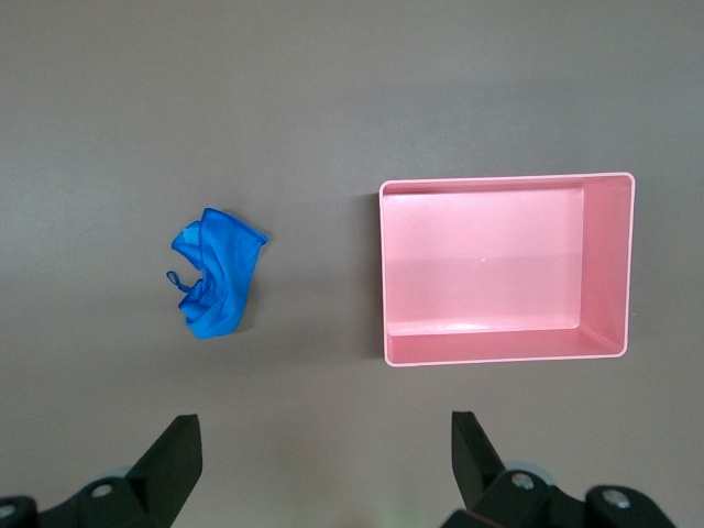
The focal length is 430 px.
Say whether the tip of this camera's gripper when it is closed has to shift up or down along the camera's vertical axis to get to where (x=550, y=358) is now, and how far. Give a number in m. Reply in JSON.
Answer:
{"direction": "down", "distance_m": 0.064}

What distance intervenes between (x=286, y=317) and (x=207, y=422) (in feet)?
0.71

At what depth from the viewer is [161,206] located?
633 millimetres

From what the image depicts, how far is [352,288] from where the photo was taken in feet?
2.12

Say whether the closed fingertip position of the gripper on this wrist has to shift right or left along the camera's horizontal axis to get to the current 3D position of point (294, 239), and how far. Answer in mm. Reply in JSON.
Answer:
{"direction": "left", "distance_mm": 80}

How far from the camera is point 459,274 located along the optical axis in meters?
0.64

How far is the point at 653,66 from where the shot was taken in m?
0.60

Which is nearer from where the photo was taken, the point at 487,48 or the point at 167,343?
the point at 487,48

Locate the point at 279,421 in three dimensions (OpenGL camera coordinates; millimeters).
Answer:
(-119, -249, -678)

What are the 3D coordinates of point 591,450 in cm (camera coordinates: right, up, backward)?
(38.4, -30.0, -68.4)

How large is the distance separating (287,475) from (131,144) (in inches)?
22.39

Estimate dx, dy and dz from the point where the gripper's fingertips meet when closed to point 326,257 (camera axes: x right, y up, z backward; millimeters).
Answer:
(-32, 71, -479)

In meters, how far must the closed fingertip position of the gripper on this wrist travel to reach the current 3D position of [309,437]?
0.56

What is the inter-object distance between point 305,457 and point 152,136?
54.7 cm

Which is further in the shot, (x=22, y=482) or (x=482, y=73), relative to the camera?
(x=22, y=482)

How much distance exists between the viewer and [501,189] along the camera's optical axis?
24.24 inches

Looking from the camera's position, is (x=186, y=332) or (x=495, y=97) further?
(x=186, y=332)

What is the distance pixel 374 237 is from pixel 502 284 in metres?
0.21

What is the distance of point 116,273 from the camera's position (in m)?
0.65

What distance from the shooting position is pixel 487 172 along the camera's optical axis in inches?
24.50

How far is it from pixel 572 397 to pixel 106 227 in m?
0.77

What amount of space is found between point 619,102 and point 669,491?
62.6 cm

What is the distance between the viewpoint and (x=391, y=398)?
672 millimetres

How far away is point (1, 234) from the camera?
2.090 feet

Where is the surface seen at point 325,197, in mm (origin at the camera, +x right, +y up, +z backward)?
(-44, 101, -630)
